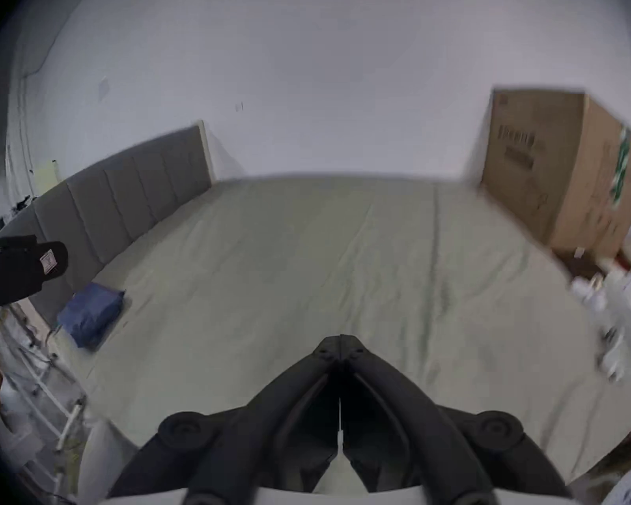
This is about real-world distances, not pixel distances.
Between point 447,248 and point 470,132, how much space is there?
2.431 feet

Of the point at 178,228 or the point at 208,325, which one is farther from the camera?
the point at 178,228

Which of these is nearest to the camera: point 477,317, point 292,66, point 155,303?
point 477,317

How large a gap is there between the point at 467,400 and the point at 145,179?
120.2cm

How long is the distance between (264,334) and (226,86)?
3.991ft

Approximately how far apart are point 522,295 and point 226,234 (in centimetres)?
80.1

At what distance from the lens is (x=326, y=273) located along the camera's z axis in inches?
18.79

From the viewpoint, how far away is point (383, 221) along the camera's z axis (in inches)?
24.90

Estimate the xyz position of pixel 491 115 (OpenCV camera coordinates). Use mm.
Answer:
(814, -652, 696)

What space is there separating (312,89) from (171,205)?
2.808 ft

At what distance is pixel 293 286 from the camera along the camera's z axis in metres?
0.45

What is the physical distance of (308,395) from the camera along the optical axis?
0.220 ft

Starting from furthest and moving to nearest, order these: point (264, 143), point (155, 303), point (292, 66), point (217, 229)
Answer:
point (264, 143) > point (292, 66) > point (217, 229) > point (155, 303)

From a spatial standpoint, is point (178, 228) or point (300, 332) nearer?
point (300, 332)

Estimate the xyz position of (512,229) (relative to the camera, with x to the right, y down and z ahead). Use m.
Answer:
(0.646, -0.073, 0.546)

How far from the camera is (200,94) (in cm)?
96.1

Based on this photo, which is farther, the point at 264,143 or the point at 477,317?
the point at 264,143

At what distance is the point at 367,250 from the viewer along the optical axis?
527 mm

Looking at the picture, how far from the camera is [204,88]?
0.94 meters

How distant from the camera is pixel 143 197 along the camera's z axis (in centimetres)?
76.4

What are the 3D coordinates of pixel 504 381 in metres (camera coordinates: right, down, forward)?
(0.284, 0.205, 0.223)

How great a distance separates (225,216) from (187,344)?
510mm

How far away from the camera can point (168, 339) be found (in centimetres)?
35.6
